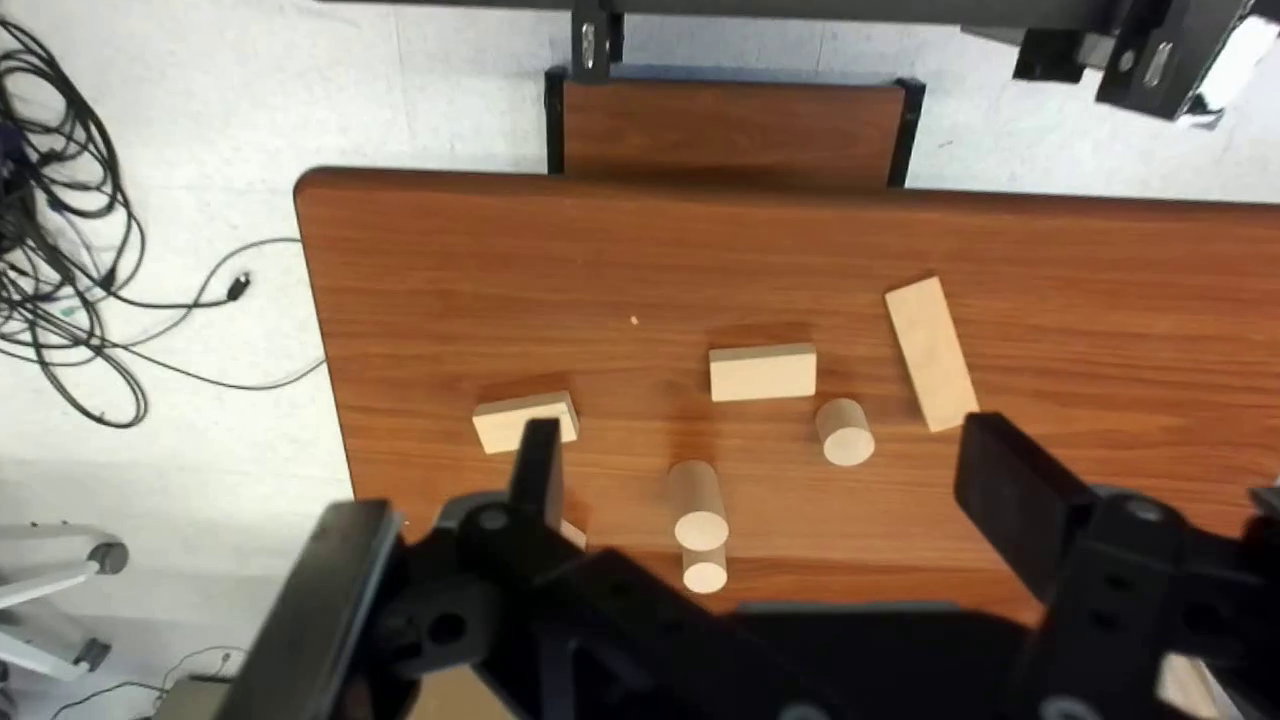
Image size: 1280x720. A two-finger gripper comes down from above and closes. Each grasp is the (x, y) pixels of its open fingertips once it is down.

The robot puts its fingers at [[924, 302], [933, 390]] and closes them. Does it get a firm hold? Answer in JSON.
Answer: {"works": false, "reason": "too_narrow"}

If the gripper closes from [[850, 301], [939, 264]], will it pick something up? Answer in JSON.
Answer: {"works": false, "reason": "slips"}

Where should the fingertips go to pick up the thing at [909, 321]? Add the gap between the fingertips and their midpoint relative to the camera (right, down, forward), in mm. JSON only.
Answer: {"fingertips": [[884, 362], [974, 333]], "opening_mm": 51, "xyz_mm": [164, -7, 417]}

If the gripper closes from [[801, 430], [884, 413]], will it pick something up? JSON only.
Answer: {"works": true}

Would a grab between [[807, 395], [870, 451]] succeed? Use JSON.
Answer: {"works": true}

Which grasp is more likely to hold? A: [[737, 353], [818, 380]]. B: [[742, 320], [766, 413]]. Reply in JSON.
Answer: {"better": "B", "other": "finger_hits_object"}

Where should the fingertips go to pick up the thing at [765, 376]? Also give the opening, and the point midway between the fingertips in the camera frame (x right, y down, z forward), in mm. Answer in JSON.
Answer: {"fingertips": [[759, 332], [763, 402]], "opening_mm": 50, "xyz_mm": [72, 5, 435]}

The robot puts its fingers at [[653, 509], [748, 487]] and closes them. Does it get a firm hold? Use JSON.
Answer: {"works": true}

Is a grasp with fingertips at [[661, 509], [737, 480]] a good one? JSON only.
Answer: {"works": true}

